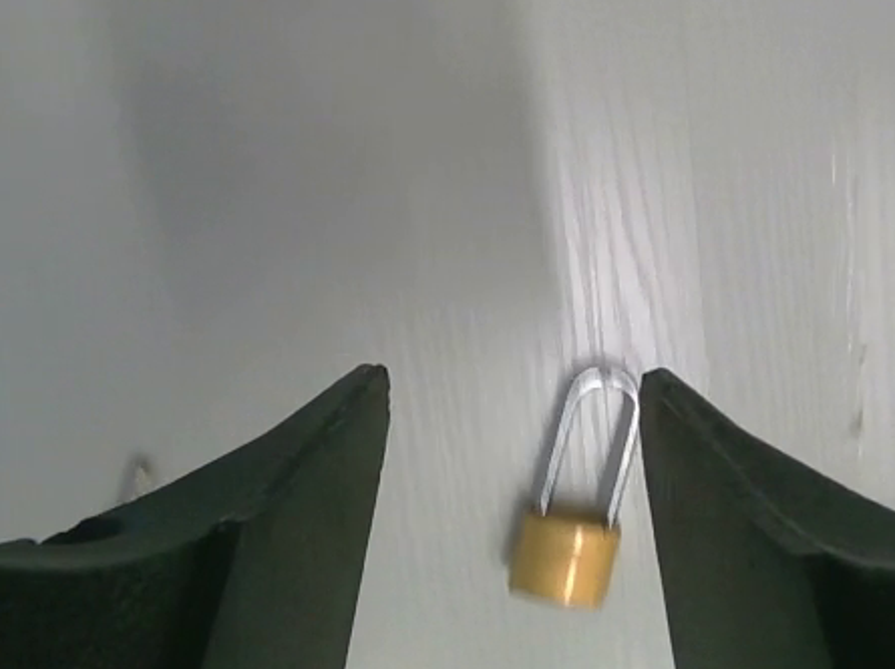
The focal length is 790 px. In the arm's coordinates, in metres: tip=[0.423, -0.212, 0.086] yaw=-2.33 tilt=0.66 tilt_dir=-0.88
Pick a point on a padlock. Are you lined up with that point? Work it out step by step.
Padlock: at (568, 545)
Going straight down, the gripper lands at: (490, 290)
Gap right in the picture ≈ 0.021 m
Gap up in the picture ≈ -0.076 m
Picture right, in the arm's axes = (cos(yaw), sin(yaw)) = (cos(-2.33), sin(-2.33)) = (-0.688, -0.725)
Picture up, in the arm's axes = (-sin(yaw), cos(yaw)) = (0.725, -0.688)
Move = gap right × picture right + gap up × picture up = 0.021 × (-0.688, -0.725) + (-0.076) × (0.725, -0.688) = (-0.070, 0.037) m
Goal = tip + move = (0.423, -0.212) + (-0.070, 0.037) = (0.353, -0.175) m
Length of the move = √((-0.070)² + 0.037²) = 0.079 m
Lined up (within 0.02 m)? 0.079 ≥ 0.02, so no
